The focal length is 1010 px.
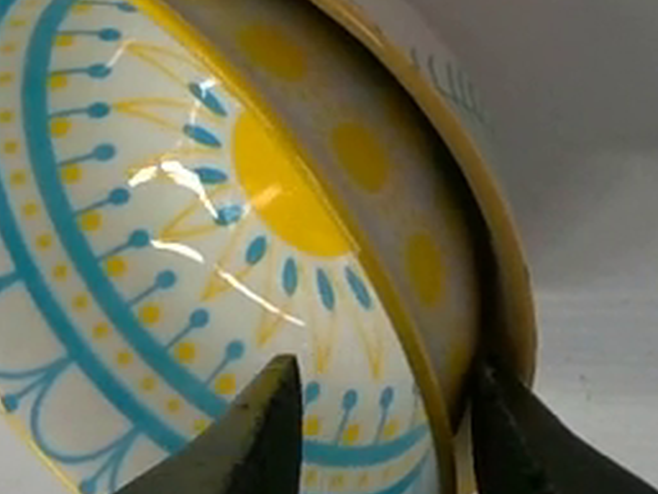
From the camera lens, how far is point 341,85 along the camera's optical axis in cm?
12.6

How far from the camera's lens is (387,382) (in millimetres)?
180

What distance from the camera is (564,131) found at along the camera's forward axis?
0.179 metres

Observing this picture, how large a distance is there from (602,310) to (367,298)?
4.8 centimetres

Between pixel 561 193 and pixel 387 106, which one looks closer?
pixel 387 106

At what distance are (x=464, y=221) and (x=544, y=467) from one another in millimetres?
48

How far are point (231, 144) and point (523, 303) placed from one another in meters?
0.074

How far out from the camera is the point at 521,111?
181 millimetres

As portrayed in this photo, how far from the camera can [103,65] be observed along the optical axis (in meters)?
0.179

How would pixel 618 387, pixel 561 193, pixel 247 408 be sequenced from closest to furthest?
pixel 247 408 < pixel 561 193 < pixel 618 387

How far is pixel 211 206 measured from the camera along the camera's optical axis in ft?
0.645

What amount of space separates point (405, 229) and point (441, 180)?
0.041 ft

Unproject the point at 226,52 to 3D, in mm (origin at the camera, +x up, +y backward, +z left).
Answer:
(22, -116, 12)

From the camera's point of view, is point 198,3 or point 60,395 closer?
point 198,3

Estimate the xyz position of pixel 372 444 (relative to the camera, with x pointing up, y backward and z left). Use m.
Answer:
(-0.034, -0.176, -0.008)

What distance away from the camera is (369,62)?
0.132 m

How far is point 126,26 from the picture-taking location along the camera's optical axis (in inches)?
6.78

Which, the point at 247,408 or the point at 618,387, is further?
the point at 618,387

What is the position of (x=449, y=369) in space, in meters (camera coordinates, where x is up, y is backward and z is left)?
(-0.016, -0.131, -0.016)

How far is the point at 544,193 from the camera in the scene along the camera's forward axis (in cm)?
18.8

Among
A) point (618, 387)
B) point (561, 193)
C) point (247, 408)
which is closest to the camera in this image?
point (247, 408)

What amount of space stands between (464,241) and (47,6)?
0.077 metres
